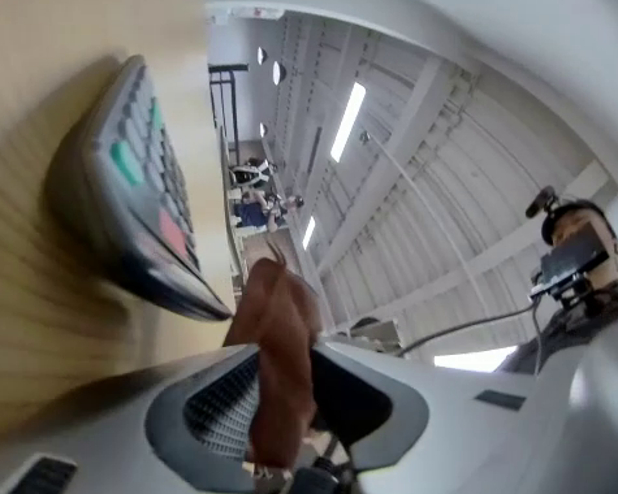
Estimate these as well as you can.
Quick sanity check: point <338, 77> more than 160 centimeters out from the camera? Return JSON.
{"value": true}
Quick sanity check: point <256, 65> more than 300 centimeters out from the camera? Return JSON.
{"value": true}
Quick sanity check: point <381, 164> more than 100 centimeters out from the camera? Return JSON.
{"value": true}
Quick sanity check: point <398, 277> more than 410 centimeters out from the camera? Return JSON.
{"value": false}
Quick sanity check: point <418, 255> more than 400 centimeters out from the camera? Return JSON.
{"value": false}
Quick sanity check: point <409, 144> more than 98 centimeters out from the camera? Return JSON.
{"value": true}
